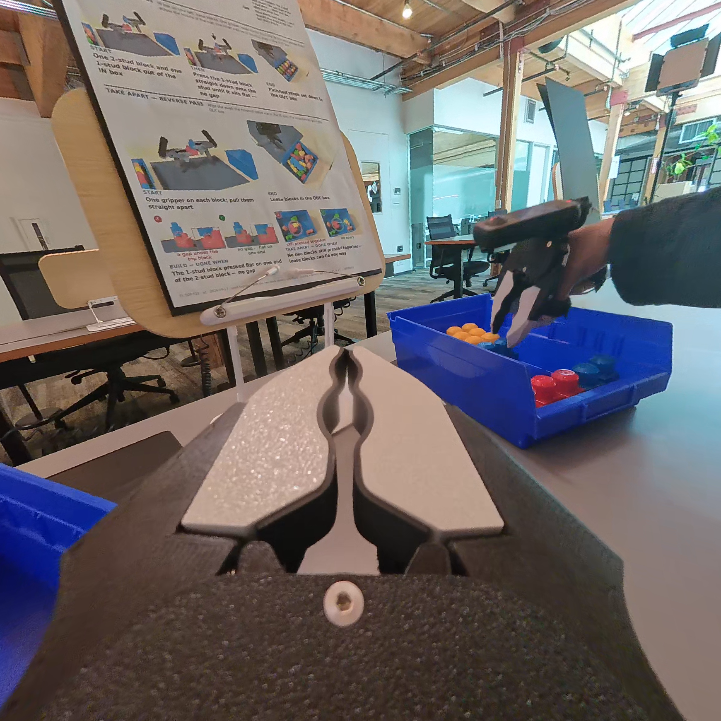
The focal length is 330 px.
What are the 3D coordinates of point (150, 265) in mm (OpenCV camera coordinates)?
(-201, -90, 315)

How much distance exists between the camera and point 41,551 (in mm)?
228

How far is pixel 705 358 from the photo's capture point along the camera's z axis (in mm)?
534

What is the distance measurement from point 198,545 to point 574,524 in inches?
2.79

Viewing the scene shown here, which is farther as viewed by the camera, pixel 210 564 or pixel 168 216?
pixel 168 216

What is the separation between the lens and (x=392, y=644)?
44 mm

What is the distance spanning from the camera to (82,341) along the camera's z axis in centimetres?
123.3

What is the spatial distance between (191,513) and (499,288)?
19.91 inches

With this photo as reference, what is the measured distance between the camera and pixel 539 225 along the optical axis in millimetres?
392

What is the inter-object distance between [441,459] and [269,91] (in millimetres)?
500

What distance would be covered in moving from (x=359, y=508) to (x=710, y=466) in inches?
16.07

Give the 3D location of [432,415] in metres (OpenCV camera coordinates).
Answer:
(0.019, 0.015, 0.091)

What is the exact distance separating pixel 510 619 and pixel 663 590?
26.6 cm

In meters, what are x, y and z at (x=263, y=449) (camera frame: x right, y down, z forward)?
(-0.023, 0.021, 0.078)

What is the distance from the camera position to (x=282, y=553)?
0.07 meters

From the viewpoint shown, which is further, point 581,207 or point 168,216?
point 581,207

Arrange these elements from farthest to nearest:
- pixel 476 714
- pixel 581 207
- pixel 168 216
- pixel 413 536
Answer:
pixel 581 207 > pixel 168 216 > pixel 413 536 > pixel 476 714

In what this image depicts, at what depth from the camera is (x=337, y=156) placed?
46.5cm

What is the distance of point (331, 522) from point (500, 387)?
31.7 centimetres

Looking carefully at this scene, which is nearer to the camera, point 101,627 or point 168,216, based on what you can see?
point 101,627

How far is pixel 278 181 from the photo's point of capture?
0.41 meters

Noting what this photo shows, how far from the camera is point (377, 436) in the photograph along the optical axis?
0.274 ft

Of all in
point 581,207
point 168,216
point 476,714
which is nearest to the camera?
point 476,714
